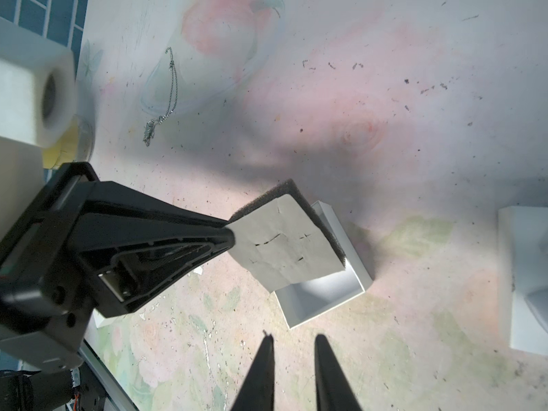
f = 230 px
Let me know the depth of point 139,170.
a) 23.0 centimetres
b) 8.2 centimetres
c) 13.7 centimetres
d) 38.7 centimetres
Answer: d)
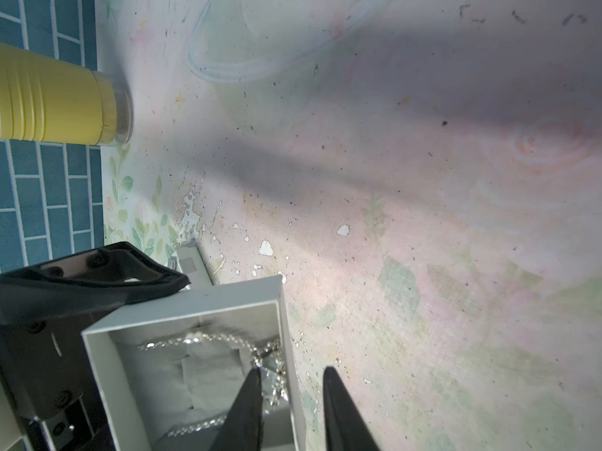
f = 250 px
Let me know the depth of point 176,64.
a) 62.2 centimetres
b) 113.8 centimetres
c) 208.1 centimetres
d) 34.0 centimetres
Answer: d)
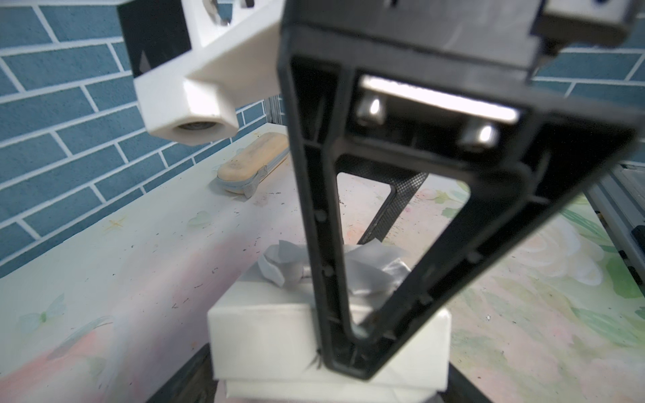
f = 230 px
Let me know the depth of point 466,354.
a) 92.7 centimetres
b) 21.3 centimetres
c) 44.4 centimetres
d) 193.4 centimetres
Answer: b)
